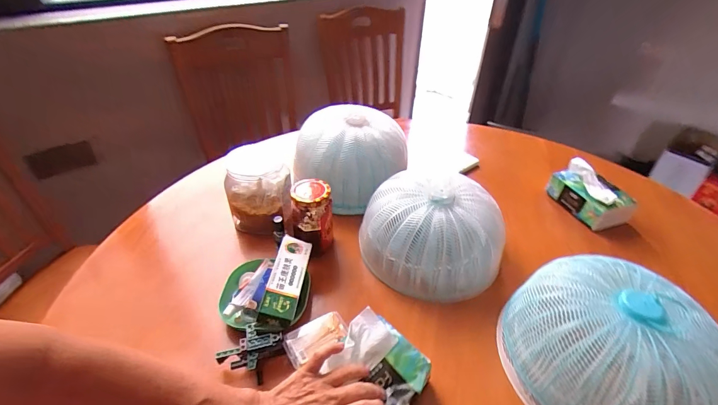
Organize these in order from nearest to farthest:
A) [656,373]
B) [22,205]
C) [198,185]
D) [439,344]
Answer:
[656,373]
[439,344]
[22,205]
[198,185]

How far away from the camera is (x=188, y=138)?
1.479 m

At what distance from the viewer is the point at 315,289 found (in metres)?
0.640

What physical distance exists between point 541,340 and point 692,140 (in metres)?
2.184

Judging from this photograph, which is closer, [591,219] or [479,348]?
[479,348]

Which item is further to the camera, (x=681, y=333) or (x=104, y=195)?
(x=104, y=195)

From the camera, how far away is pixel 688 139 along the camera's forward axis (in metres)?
1.921

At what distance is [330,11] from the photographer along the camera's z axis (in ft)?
5.031

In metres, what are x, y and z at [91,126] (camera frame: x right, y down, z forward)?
(-1.101, -0.313, 1.507)

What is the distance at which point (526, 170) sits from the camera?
944 mm

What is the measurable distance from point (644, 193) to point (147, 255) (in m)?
1.637

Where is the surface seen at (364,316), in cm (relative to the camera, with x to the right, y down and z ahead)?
(0.8, 14.7, 47.1)

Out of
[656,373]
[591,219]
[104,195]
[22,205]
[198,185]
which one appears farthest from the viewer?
[104,195]

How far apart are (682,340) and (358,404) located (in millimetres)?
350

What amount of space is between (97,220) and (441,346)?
1.760m

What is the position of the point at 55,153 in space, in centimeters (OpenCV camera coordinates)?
(-100.6, -16.2, 121.1)

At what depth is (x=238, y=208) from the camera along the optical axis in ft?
2.169

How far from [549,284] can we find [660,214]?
1.371 feet

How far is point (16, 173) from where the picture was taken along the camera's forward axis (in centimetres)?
96.5

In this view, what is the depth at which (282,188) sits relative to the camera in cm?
67.3

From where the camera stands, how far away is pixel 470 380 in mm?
487

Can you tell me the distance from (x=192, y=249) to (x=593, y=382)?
1420mm

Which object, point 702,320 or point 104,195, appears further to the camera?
point 104,195
